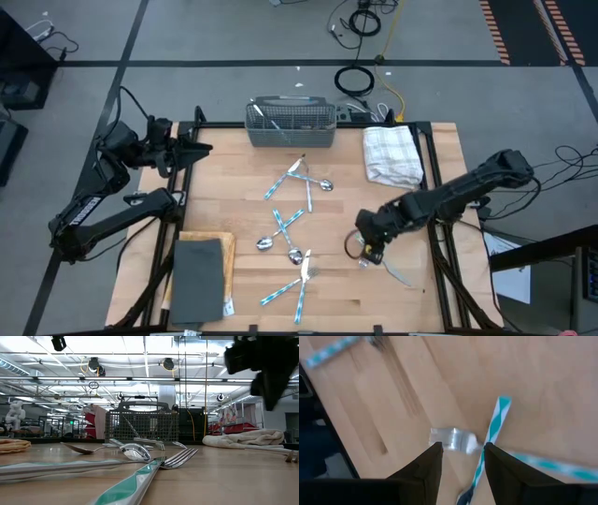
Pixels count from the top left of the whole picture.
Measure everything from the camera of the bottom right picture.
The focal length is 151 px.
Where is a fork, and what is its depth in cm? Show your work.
Pixel: (455, 440)
Edge pixels: (430, 434), (480, 444)
Apparent span = sqrt((480 - 430)**2 + (444 - 434)**2) = 51 px
Real span ~ 7.0 cm
Distance from the camera = focal length * real span / apparent span = 151 * 7.0 / 51 = 20.7 cm
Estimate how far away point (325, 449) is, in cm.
28.1
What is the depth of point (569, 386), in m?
0.151
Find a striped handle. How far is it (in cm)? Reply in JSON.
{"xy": [491, 432], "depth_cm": 16.9}
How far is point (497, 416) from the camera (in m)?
0.162
